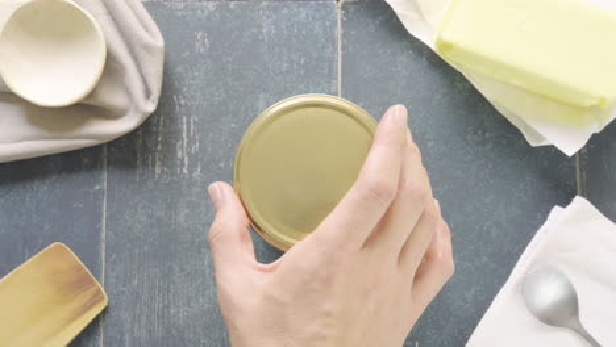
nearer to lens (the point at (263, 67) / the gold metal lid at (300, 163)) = The gold metal lid at (300, 163).
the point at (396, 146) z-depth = 0.392 m.
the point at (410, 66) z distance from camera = 0.529 m.
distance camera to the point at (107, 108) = 0.514 m.
